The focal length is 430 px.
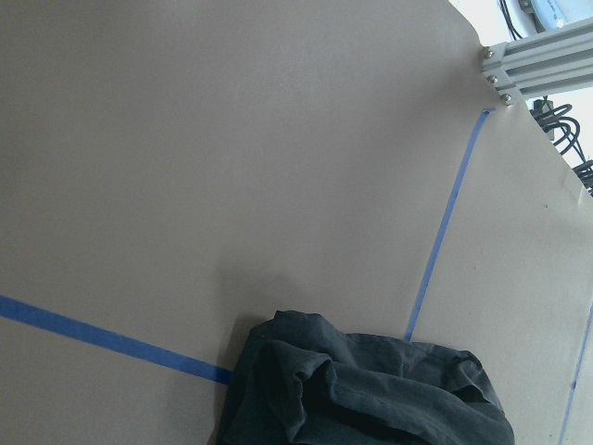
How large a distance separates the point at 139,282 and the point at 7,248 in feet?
0.23

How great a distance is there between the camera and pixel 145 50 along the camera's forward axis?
10.30 inches

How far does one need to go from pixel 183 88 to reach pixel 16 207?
0.392 feet

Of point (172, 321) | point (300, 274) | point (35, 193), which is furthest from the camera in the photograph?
point (300, 274)

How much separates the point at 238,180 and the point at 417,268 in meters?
0.21

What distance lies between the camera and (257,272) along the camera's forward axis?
31.3cm

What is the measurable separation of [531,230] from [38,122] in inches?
21.07

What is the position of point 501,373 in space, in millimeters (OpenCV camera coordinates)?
(242, 175, 509)

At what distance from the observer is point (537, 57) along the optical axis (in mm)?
412

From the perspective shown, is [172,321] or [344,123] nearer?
[172,321]

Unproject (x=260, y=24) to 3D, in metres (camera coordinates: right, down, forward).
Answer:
(-0.026, -0.143, 0.307)

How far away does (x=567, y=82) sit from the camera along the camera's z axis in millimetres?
427

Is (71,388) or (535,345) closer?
(71,388)

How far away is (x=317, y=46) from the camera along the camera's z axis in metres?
0.34

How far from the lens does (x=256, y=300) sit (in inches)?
12.33

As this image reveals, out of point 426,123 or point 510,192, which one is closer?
point 426,123

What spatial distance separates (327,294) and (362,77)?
184mm

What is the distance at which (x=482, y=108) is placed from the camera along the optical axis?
46.7cm

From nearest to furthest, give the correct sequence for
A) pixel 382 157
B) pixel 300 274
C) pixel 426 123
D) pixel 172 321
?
1. pixel 172 321
2. pixel 300 274
3. pixel 382 157
4. pixel 426 123

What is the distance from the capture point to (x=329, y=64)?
34.4cm

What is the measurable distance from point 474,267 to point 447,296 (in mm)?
55

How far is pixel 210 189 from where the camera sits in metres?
0.29

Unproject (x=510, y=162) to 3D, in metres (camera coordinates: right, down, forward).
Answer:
(0.250, -0.073, 0.505)
